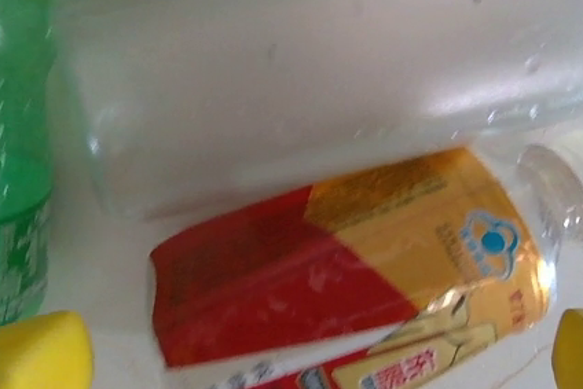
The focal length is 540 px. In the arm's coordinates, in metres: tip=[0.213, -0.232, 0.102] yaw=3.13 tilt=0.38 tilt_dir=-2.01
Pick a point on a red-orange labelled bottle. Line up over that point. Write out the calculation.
Red-orange labelled bottle: at (354, 319)
Going straight down, the gripper lands at: (300, 278)
Error right in the image ≈ 0.011 m
Error up in the image ≈ -0.009 m
Image right, in the arm's axes = (cos(yaw), sin(yaw)) = (cos(3.13), sin(3.13)) = (-1.000, 0.012)
Image up, in the arm's axes = (-sin(yaw), cos(yaw)) = (-0.012, -1.000)
Move = error right · image right + error up · image up = 0.011 · (-1.000, 0.012) + (-0.009) · (-0.012, -1.000) = (-0.011, 0.009) m
New position = tip + move = (0.213, -0.232) + (-0.011, 0.009) = (0.202, -0.223) m
Length of the move = √((-0.011)² + 0.009²) = 0.014 m
Already lined up (within 0.02 m)? 0.014 < 0.02, so yes
